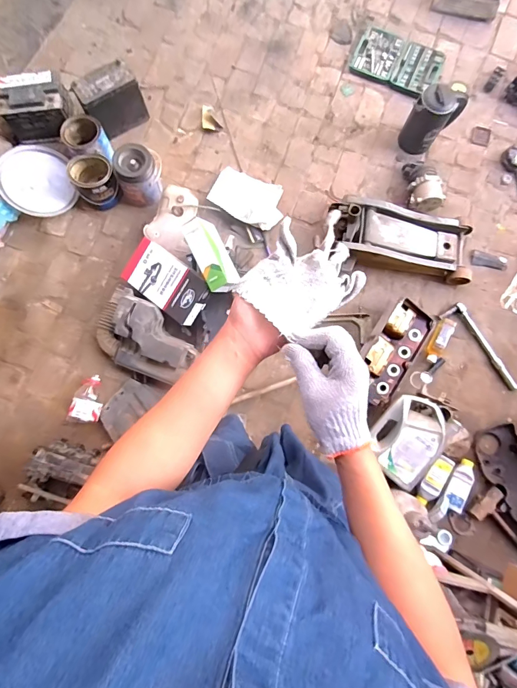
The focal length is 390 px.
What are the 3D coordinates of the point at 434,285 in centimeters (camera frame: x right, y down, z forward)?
(70.1, -23.4, 154.8)

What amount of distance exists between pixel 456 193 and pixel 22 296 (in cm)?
181.9

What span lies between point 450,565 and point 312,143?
5.346 feet

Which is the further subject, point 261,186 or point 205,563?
point 261,186

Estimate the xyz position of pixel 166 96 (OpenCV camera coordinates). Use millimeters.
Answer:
(-404, -1089, 1702)

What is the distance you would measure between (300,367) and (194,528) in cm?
19.0

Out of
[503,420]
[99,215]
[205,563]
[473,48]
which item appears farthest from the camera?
[473,48]

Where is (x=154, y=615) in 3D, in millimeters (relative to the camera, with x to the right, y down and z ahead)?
(-54, 142, 202)

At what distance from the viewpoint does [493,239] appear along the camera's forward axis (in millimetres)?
1572

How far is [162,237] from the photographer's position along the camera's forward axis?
1463 millimetres

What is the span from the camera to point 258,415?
1443 millimetres

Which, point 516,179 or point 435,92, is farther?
point 516,179

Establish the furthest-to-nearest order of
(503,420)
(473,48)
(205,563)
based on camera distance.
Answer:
(473,48) > (503,420) > (205,563)

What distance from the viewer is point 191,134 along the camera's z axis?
166.7 cm

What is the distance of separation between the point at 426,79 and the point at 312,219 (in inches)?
33.08

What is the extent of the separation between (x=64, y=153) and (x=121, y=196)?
0.313 meters

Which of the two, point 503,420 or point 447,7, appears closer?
point 503,420

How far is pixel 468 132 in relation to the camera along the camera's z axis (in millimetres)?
1701

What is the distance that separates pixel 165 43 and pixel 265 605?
7.151ft

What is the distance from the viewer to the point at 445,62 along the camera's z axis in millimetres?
1744

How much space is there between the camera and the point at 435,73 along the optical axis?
173.0 centimetres

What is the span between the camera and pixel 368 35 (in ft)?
5.748

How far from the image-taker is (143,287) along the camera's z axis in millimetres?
1389
